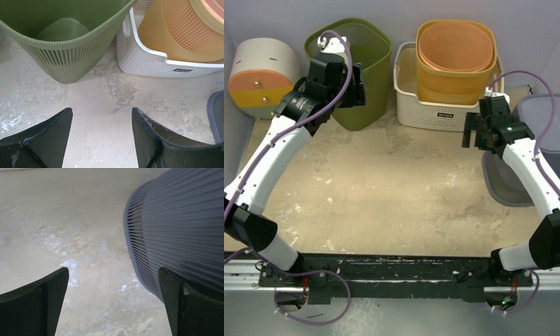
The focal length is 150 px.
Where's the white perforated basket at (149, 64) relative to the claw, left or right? right
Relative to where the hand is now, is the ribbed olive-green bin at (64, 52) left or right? left
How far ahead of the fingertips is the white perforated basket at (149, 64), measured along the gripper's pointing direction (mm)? 224 mm
